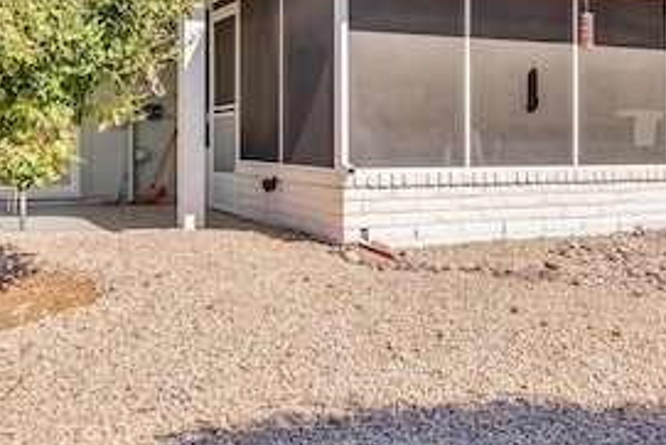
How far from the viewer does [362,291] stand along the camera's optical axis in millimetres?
5853

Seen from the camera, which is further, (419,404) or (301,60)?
(301,60)

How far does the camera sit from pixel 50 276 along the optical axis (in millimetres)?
6272

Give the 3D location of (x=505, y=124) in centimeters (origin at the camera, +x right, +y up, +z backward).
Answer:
(166, 95, -809)

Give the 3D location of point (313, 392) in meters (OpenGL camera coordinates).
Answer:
(-0.08, -0.75, -3.93)

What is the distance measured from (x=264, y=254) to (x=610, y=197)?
150 inches

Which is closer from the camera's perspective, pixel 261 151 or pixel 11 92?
pixel 11 92

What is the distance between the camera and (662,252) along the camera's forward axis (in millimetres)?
7475

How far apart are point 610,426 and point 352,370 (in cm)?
127

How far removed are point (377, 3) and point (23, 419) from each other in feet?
16.6

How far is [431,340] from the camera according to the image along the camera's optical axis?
15.5 ft

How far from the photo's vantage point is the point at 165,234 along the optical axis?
8.01m

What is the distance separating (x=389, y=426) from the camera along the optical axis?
3505mm

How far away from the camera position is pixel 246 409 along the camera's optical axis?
371cm

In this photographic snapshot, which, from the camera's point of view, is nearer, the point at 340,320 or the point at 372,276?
the point at 340,320

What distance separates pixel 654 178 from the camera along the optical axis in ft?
29.0

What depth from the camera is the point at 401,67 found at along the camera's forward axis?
7.65 metres

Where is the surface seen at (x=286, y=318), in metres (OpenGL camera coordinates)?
(-0.26, -0.55, -5.12)

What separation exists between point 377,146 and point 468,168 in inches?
38.1

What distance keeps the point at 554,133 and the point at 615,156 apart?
2.72 feet

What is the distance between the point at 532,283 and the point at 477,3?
3.02 meters

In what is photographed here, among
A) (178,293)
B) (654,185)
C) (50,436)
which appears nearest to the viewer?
(50,436)

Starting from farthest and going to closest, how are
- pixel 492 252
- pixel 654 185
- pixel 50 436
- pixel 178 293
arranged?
1. pixel 654 185
2. pixel 492 252
3. pixel 178 293
4. pixel 50 436
